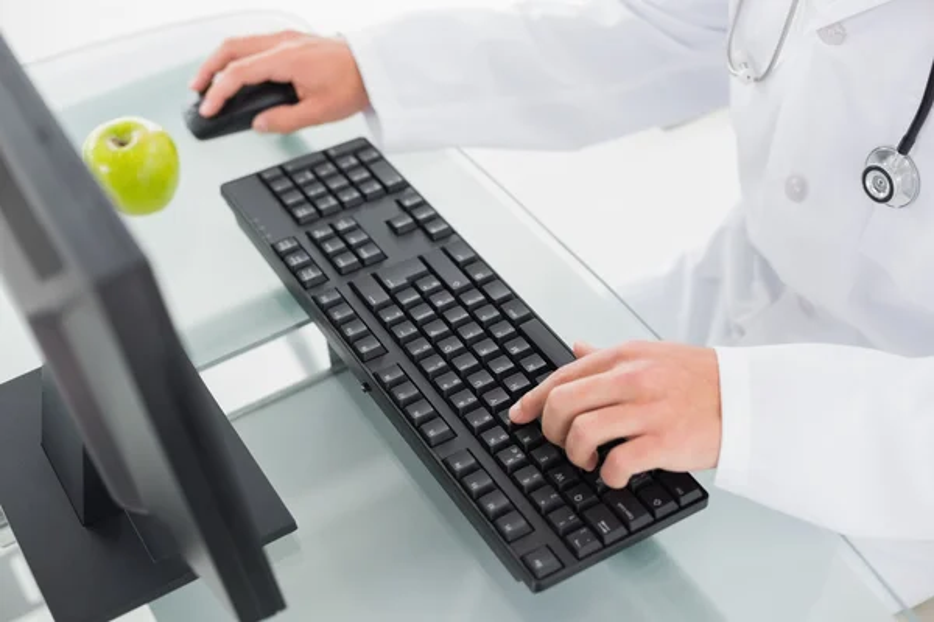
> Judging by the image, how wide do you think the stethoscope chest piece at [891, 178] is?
Roughly 0.04 m
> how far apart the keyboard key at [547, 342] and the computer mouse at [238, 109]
Roughly 0.39 m
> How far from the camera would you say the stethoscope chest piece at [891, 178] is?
Roughly 1.36 m
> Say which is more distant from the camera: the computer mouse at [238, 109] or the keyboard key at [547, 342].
The computer mouse
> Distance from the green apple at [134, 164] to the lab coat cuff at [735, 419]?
Roughly 0.55 m
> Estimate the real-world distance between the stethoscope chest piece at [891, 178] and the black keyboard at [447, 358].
Roughly 0.37 m
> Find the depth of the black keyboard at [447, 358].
Roughly 1.29 m
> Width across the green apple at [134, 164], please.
Roughly 0.07 m
